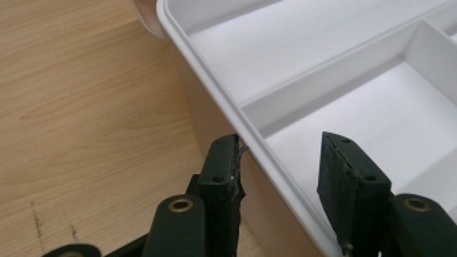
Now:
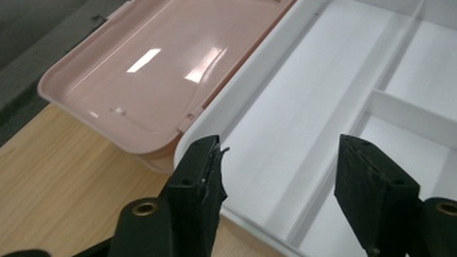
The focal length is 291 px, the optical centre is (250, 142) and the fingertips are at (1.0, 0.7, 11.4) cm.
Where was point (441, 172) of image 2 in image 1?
[452, 153]
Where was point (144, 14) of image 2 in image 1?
out of view
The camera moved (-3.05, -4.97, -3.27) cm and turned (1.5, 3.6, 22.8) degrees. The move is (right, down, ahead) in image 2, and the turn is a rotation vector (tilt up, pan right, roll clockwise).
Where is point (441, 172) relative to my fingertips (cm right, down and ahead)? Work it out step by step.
Same point in image 1: (452, 153)
Lens distortion: small
Without the rotation = (452, 153) rotated by (-1.5, -3.6, -22.8) degrees = (417, 87)
Disparity in y = 87 − 172 = -85 px
Pixels from centre = 87 − 142 = -55 px
Depth = (focal length × move down − pixels from centre × move ahead) ÷ disparity = (291 × (-4.97) − (-55) × (-3.27)) ÷ (-85) = (-1446.27 − 179.85) ÷ (-85) = -1626.12 ÷ (-85) = 19.1 cm
Right of the camera ≈ 12.7 cm
Down from the camera ≈ 2.0 cm
From the fingertips = (right, down, depth) − fingertips = (12.7, 2.0, 19.1) − (1.0, 0.7, 11.4) = (11.7, 1.3, 7.7) cm
Between the fingers? no
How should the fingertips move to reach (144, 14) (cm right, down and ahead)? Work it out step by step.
Same point in image 1: out of view, so can't triangulate
Depth by eye ≈ 28.3 cm
Right of the camera = (x − centre x) × depth ÷ focal length = (144 − 250) × 28.3 ÷ 291 = -10.3 cm
Down from the camera = (y − centre y) × depth ÷ focal length = (14 − 142) × 28.3 ÷ 291 = -12.4 cm
From the fingertips = (right, down, depth) − fingertips = (-10.3, -12.4, 28.3) − (1.0, 0.7, 11.4) = (-11.3, -13.1, 16.9) cm
Between the fingers? no
